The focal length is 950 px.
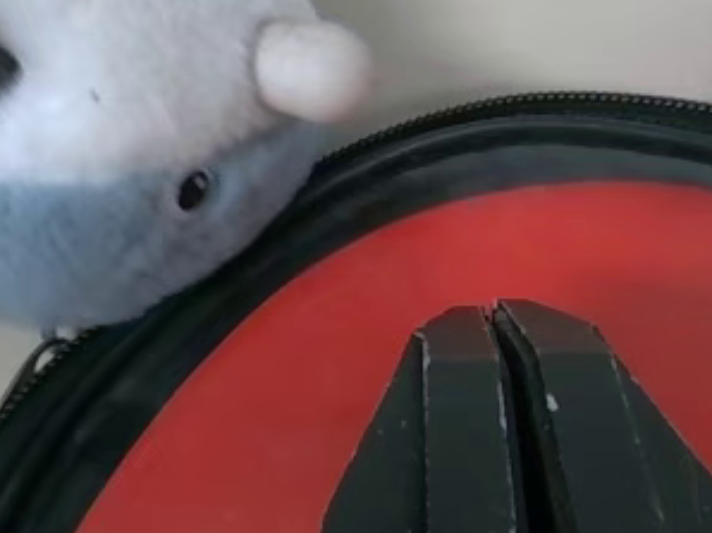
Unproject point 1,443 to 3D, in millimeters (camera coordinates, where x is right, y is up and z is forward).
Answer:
(-52, -26, 139)

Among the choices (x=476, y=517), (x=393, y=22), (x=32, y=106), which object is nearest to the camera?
(x=476, y=517)

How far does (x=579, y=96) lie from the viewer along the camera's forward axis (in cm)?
15.1

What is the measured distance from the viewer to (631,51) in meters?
0.165

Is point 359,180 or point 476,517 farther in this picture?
point 359,180

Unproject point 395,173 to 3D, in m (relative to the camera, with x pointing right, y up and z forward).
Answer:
(0.006, 0.015, 0.150)

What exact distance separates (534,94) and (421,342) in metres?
0.080

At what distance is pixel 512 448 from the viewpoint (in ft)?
0.234

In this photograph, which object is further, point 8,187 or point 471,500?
point 8,187

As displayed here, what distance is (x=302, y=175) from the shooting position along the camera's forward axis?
0.140 m

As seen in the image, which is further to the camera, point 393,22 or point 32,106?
point 393,22

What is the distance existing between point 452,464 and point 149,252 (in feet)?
0.227

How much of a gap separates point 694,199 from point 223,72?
69mm

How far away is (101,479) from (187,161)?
4.9 cm

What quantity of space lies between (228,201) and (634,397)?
6.9 cm

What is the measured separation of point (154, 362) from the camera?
14.2cm

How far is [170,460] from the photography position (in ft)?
0.446

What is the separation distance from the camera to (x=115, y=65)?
0.405ft

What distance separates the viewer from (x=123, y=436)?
140mm

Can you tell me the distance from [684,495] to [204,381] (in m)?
0.085

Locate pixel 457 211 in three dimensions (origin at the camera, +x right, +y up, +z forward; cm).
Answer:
(1.5, 0.8, 14.0)

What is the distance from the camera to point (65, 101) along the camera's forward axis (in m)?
0.125

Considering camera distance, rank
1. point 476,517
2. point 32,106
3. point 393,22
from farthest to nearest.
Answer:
1. point 393,22
2. point 32,106
3. point 476,517
